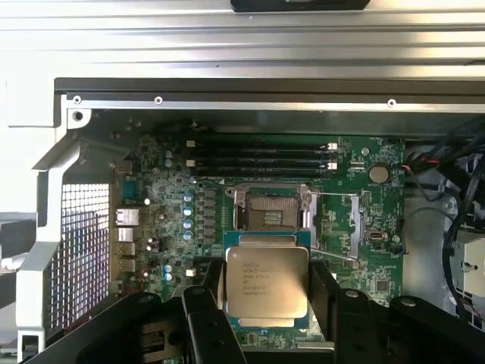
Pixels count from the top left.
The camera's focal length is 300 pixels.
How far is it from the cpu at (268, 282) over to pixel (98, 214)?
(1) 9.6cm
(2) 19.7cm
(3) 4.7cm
2
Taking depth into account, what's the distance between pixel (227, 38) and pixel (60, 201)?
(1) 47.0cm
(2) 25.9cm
2
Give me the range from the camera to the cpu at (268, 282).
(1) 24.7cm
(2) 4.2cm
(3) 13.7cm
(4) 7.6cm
3
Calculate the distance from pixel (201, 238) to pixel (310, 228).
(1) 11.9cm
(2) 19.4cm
1
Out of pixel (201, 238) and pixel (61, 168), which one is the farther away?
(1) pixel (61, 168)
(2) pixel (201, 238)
2
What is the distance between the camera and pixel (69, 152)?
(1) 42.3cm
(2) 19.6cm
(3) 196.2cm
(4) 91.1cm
2
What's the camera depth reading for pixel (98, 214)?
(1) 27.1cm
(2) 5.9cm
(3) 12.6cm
1
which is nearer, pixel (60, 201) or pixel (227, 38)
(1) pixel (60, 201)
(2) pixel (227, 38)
1
